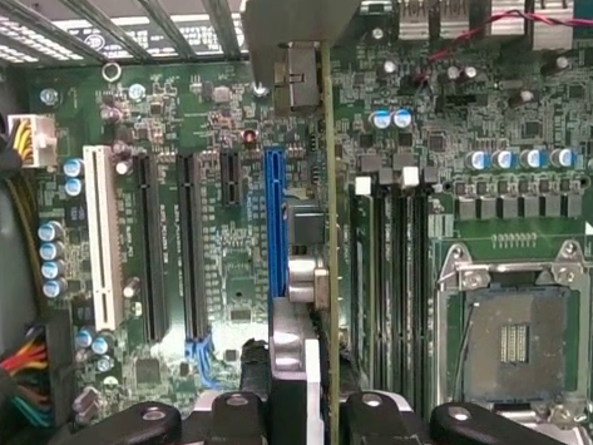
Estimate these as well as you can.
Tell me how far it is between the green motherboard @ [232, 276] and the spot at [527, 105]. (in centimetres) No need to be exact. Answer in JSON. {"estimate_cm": 16}
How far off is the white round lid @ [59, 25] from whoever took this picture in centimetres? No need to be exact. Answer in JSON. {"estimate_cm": null}
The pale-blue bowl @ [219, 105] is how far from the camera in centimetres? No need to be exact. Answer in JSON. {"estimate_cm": null}
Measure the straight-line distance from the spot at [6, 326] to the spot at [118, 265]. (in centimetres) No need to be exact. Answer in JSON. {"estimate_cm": 5}
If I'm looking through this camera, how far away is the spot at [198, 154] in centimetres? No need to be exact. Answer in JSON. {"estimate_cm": 23}
